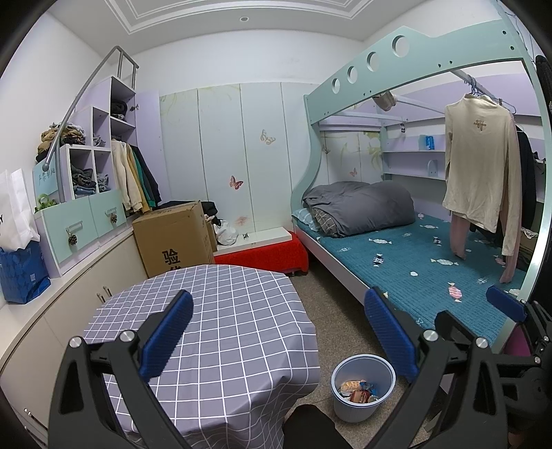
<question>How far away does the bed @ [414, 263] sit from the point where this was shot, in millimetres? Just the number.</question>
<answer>993</answer>
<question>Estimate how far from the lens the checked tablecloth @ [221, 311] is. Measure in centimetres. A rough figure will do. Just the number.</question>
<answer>44</answer>
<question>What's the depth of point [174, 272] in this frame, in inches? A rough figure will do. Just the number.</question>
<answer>26</answer>
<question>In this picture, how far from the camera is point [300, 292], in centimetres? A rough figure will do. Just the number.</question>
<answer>165</answer>
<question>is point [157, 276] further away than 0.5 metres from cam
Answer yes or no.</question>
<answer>yes</answer>
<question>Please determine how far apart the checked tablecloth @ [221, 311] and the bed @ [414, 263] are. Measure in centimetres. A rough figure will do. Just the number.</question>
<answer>104</answer>
